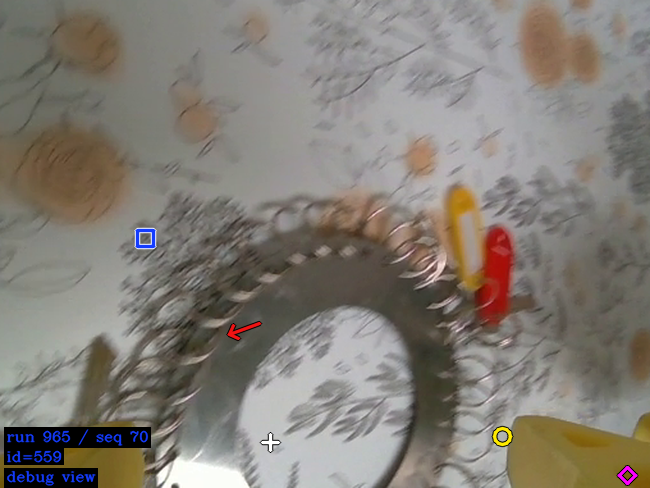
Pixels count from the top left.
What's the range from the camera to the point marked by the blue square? I'd estimate 15.6 centimetres.
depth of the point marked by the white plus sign It's 18.0 centimetres away.
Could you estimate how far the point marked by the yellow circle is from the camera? 25.6 centimetres from the camera.
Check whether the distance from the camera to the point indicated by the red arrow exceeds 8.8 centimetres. yes
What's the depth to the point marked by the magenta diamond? 6.9 centimetres.
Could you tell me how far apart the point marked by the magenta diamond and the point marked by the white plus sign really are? Straight line: 13.3 centimetres.
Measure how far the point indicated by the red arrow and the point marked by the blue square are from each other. roughly 4.4 centimetres
